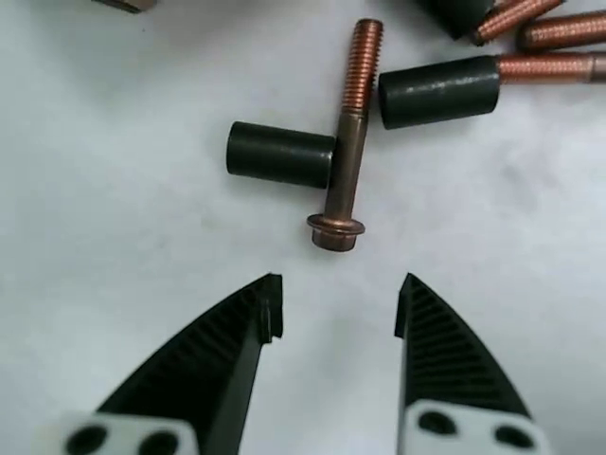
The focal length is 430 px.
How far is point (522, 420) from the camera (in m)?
0.075
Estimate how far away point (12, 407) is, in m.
0.199
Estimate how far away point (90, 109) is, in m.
0.156
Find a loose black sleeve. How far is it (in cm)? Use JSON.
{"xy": [280, 154], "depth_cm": 14.0}
